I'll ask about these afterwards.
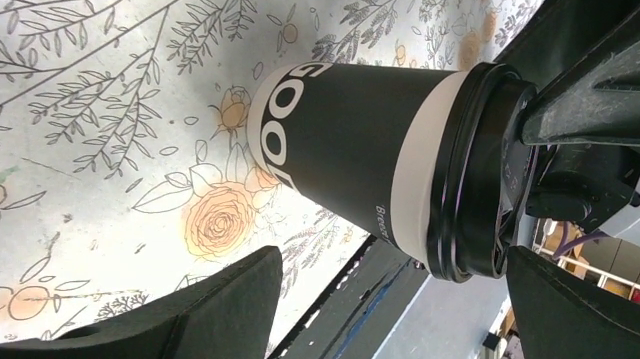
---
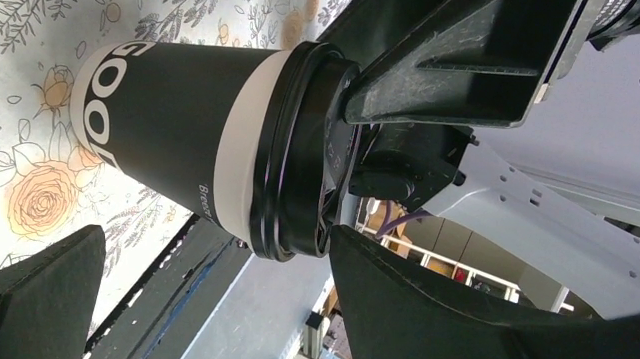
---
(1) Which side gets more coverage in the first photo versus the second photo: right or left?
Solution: left
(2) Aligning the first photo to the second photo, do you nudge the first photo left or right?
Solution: left
